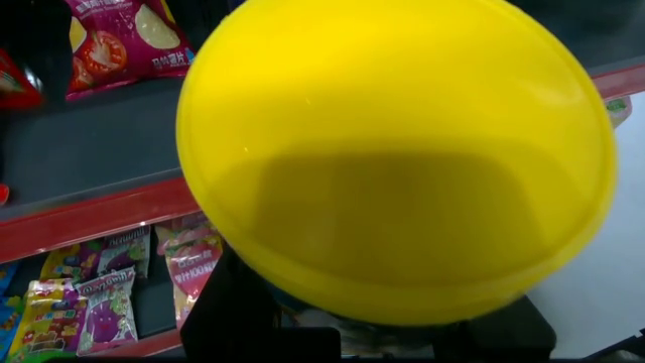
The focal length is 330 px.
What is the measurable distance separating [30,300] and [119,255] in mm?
166

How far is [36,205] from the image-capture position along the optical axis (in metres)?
0.293

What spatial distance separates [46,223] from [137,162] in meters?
0.091

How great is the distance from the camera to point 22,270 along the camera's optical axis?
686 millimetres

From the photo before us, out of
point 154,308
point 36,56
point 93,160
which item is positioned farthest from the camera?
point 154,308

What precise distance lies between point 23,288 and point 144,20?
2.094ft

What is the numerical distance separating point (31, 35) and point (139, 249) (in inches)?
16.92

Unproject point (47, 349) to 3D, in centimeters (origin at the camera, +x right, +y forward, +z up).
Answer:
(-48.9, 57.7, -29.1)

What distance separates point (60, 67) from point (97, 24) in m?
0.117

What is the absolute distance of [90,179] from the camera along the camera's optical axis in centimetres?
30.8

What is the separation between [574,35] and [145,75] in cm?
57.0

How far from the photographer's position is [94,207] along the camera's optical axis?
11.55 inches

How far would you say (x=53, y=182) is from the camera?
0.309 m

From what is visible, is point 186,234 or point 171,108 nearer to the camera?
point 171,108

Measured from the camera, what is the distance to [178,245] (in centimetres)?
67.8

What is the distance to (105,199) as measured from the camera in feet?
0.962

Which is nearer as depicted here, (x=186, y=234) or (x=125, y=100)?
(x=125, y=100)

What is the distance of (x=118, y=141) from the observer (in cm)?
34.1

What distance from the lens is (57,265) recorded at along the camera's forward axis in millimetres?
682

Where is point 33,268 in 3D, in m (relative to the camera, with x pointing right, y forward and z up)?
(-0.612, 0.686, -0.177)

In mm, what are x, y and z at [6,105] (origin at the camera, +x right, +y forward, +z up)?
(-376, 386, 94)

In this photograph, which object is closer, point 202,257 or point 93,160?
point 93,160

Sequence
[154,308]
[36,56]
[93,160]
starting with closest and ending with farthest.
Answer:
1. [93,160]
2. [36,56]
3. [154,308]
